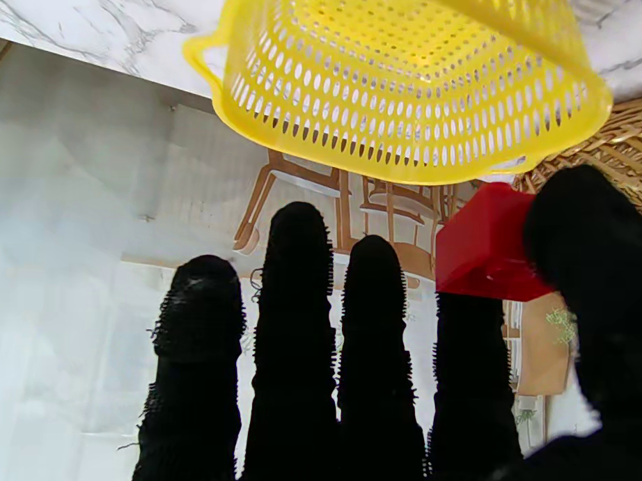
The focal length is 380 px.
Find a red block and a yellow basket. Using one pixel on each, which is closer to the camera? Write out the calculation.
Red block: at (483, 269), depth ≈ 9.4 cm
Yellow basket: at (406, 91), depth ≈ 25.6 cm
Depths: 9.4 < 25.6
Answer: red block
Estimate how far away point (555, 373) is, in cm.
101.6
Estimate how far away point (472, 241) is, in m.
0.096
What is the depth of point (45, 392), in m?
0.437
